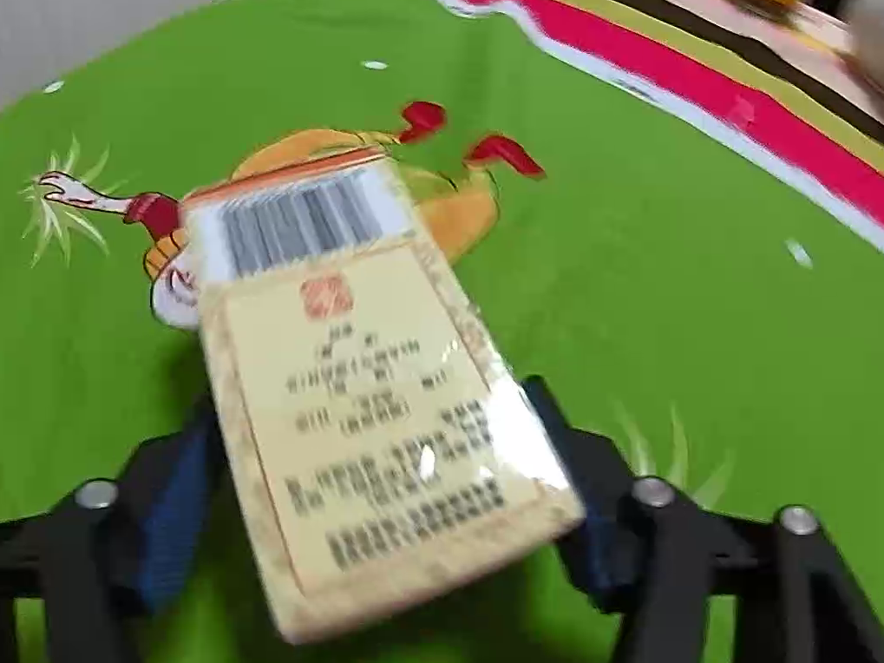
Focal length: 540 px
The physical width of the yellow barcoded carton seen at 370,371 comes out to 5 cm.
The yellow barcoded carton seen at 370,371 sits 9 cm from the camera.
